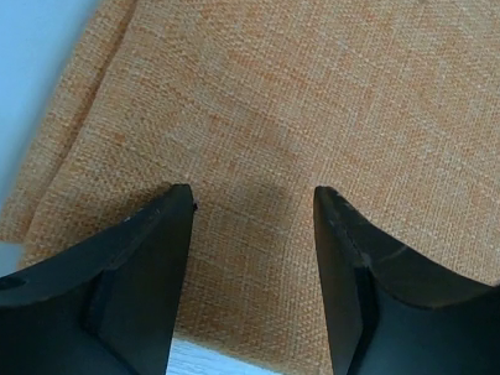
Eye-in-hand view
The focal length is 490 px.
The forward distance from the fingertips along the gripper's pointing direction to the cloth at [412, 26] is 0.07 m.
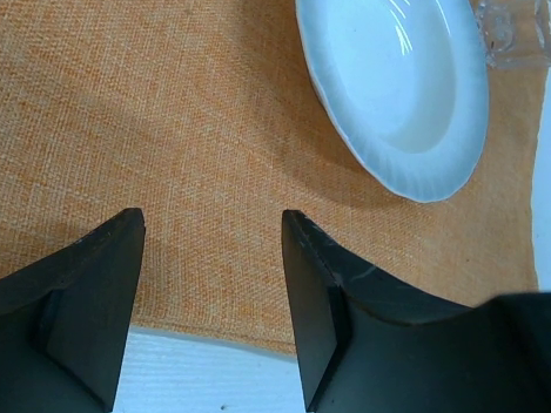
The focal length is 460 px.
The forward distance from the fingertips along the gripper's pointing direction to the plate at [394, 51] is 0.17 m.
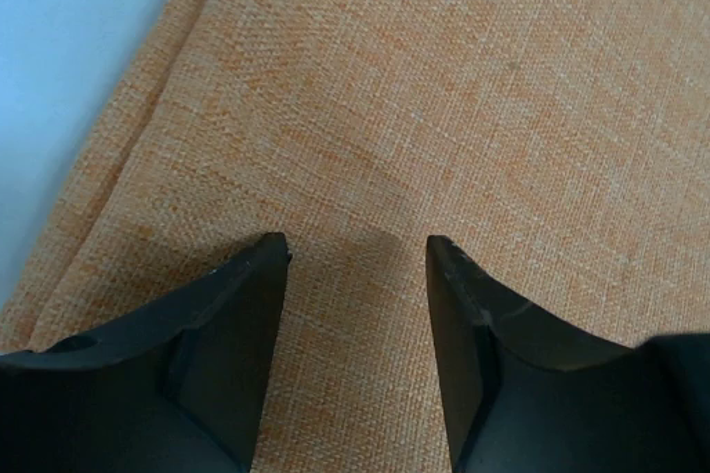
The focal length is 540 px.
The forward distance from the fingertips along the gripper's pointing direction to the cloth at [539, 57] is 0.07 m.
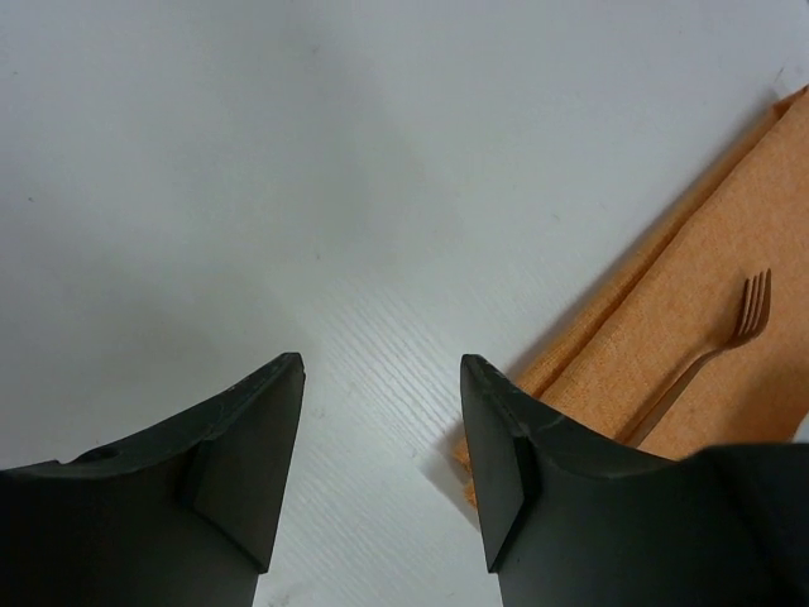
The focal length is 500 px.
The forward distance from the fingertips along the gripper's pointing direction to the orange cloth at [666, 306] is 0.10 m.
